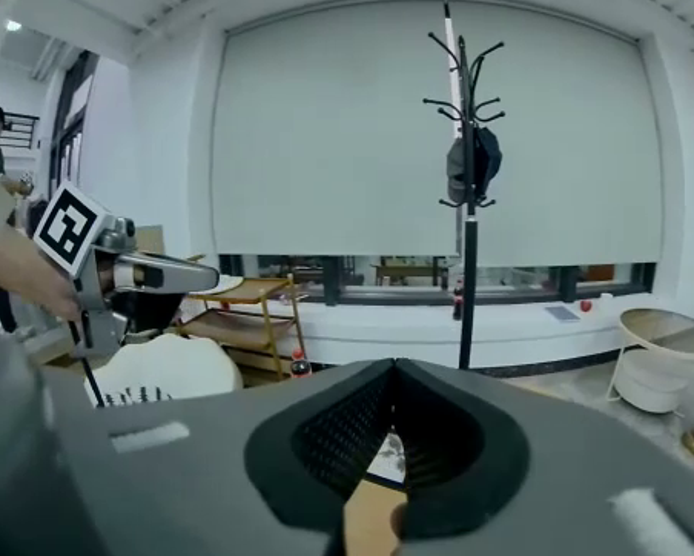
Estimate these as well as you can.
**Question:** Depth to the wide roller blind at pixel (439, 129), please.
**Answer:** Roughly 1.09 m.

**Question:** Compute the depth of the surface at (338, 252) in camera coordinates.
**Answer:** Somewhere near 1.46 m.

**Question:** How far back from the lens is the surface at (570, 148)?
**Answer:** It's about 0.87 m away.

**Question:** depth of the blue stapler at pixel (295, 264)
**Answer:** I don't see the blue stapler anywhere in the frame.

